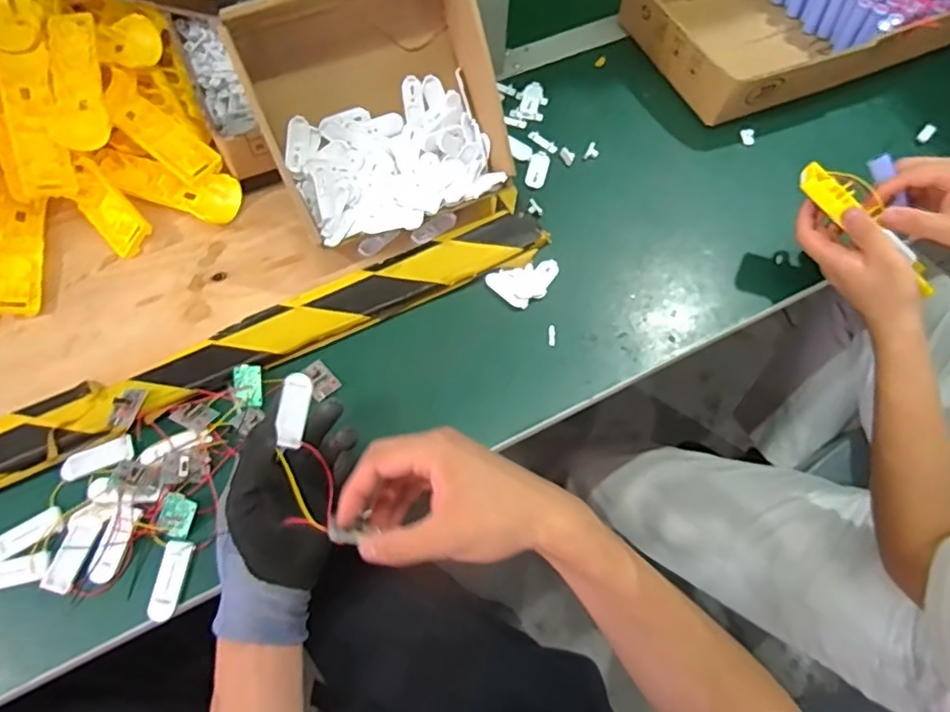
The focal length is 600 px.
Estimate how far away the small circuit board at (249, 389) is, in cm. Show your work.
Endpoints: (247, 364), (247, 408)
True size ≈ 3.9 cm
Size in the image = 408 - 364 = 44 px
Depth = focal length · true size / size in the image = 600 · 3.9 / 44 = 53.2 cm
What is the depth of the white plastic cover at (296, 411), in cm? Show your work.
Endpoints: (301, 372), (284, 449)
True size ≈ 6.0 cm
Size in the image = √((301 - 284)² + (449 - 372)²) = 79 px
Depth = focal length · true size / size in the image = 600 · 6.0 / 79 = 45.6 cm
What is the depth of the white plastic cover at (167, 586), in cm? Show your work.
Endpoints: (182, 540), (156, 623)
True size ≈ 6.7 cm
Size in the image = √((182 - 156)² + (623 - 540)²) = 87 px
Depth = focal length · true size / size in the image = 600 · 6.7 / 87 = 46.2 cm
